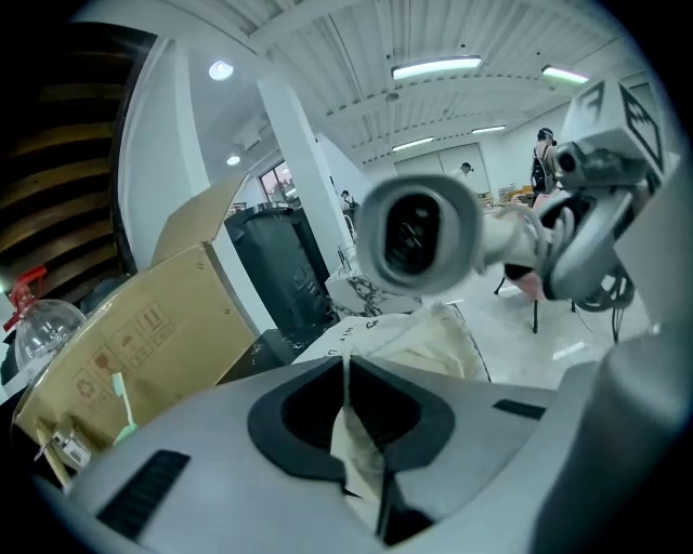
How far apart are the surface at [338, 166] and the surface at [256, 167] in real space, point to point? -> 3.89 m
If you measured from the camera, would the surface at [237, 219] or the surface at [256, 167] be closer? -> The surface at [237, 219]
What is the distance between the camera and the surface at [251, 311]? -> 0.65 m
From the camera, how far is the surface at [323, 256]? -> 1.40 m
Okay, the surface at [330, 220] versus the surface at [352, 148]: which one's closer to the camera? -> The surface at [330, 220]
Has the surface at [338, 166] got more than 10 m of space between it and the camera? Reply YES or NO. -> NO
